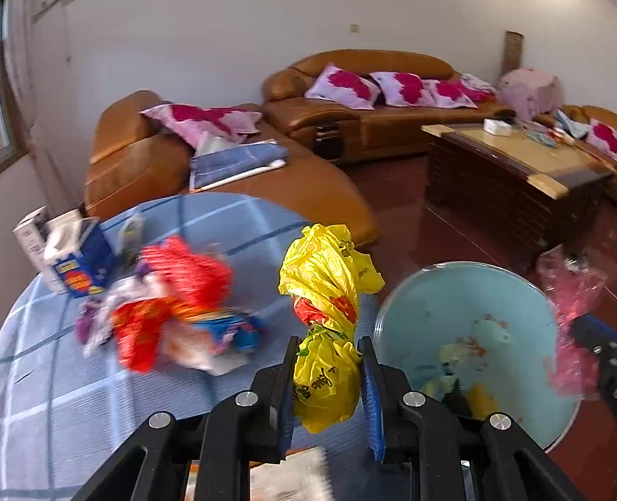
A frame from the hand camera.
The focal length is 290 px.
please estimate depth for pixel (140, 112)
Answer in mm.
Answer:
1099 millimetres
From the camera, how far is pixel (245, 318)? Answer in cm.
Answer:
22.0 centimetres
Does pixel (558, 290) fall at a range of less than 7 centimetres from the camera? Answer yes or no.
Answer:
No
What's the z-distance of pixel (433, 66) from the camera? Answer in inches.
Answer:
89.5 inches
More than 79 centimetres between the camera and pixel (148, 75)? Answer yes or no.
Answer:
Yes
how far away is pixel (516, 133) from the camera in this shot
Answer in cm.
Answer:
130.2 centimetres
